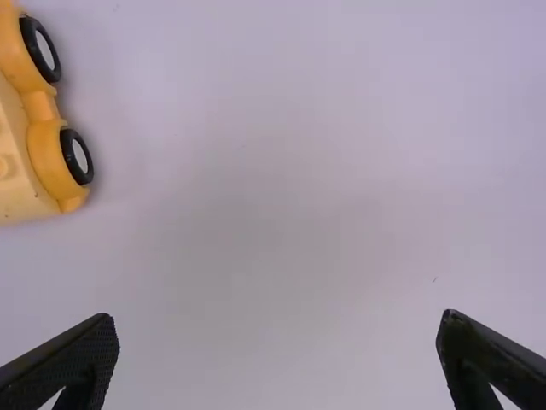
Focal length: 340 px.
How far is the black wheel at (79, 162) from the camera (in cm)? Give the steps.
True size ≈ 2.6 cm
Edges: (68, 128), (86, 183)
Size in the image = √((86 − 68)² + (183 − 128)²) = 58 px
Depth = focal length × true size ÷ size in the image = 340 × 2.6 ÷ 58 = 15.2 cm
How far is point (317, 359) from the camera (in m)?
0.219
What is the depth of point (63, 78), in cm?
16.1
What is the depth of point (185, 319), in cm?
19.4
